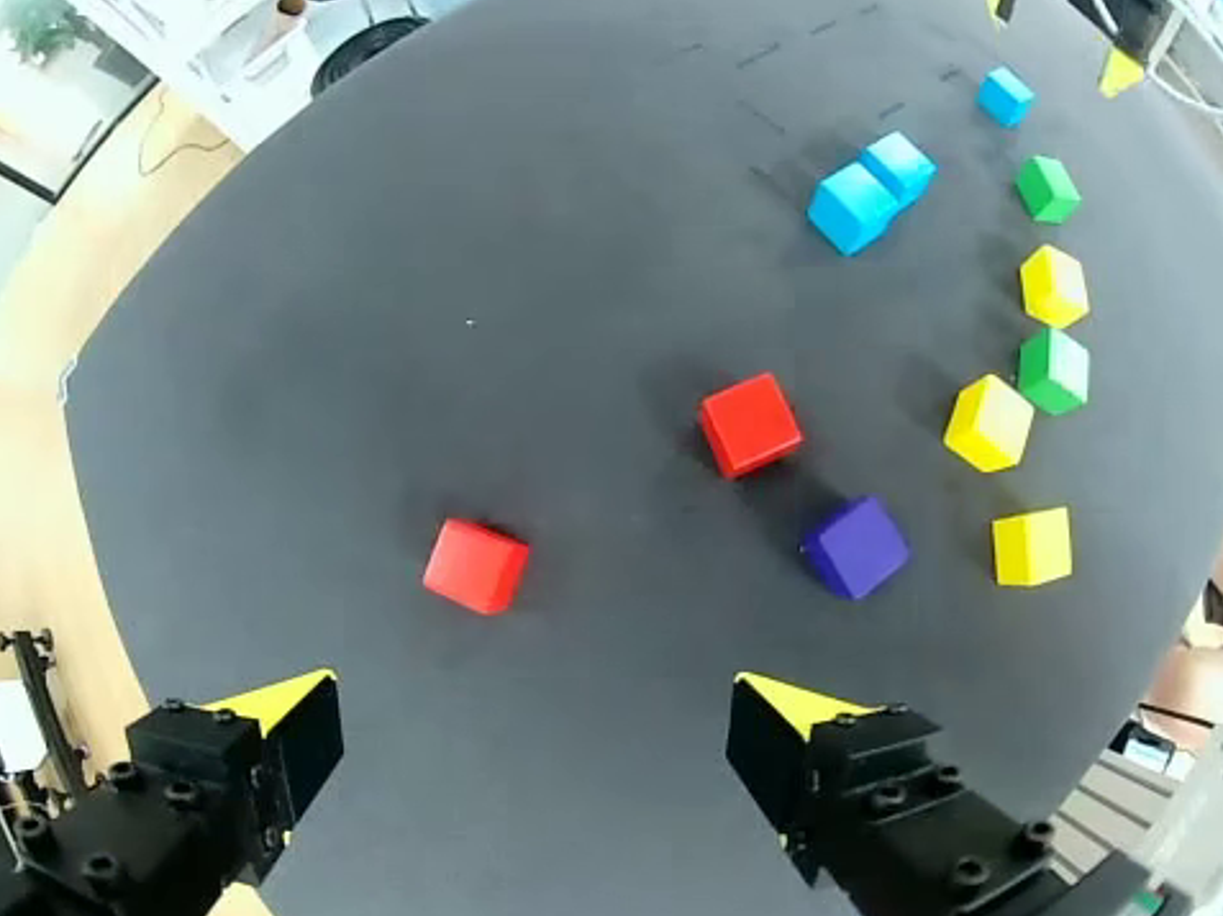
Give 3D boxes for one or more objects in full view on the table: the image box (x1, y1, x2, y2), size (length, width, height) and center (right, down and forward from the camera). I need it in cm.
- purple cube: [803, 498, 908, 600], [3.5, 3.2, 3.0], [9.8, 3.5, 20.4] cm
- blue cube: [808, 162, 900, 254], [3.8, 3.3, 2.9], [12.2, -12.0, 23.0] cm
- red cube: [423, 518, 531, 616], [3.4, 3.2, 3.0], [-5.3, 4.4, 21.6] cm

